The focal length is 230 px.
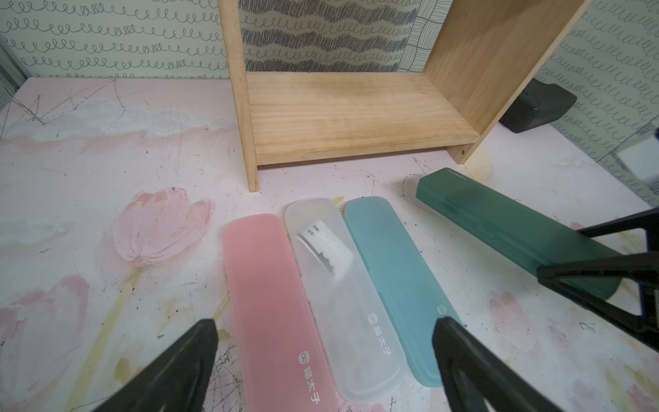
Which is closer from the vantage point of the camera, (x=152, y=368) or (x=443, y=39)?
(x=152, y=368)

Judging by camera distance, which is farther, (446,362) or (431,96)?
(431,96)

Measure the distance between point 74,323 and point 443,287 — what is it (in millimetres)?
400

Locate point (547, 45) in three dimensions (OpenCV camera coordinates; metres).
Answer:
(0.283, -0.184, 0.292)

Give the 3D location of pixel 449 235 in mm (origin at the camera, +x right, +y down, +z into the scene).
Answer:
(186, 49, 344)

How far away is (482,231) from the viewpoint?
0.261 metres

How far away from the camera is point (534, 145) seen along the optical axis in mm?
526

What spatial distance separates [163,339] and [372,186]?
31.9 centimetres

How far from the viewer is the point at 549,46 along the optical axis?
0.291 meters

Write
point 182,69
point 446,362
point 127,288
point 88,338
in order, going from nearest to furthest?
1. point 446,362
2. point 88,338
3. point 127,288
4. point 182,69

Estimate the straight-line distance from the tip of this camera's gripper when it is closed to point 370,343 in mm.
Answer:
171

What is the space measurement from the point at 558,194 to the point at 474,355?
1.772ft

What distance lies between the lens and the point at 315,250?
0.931 feet

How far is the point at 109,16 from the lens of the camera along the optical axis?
0.412 m

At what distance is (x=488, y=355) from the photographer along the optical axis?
0.236 ft

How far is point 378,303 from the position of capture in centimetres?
25.9

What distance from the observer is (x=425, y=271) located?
0.284 meters

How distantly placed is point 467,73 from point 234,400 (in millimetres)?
536

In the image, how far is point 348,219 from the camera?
0.315 metres

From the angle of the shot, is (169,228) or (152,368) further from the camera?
(169,228)

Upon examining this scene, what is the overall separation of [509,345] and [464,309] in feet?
0.183

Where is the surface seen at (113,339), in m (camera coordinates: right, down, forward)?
(-0.202, 0.124, 0.220)

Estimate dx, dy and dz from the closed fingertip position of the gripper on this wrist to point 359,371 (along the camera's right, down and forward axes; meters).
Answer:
(0.032, 0.101, 0.124)

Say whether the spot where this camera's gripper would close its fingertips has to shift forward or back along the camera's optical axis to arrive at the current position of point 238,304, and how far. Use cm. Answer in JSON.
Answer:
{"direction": "forward", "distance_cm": 14.2}

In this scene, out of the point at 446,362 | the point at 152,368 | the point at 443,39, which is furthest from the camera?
the point at 443,39

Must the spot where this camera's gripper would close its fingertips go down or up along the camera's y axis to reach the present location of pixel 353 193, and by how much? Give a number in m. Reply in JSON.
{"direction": "up", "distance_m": 0.061}

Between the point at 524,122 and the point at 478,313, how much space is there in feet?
1.506
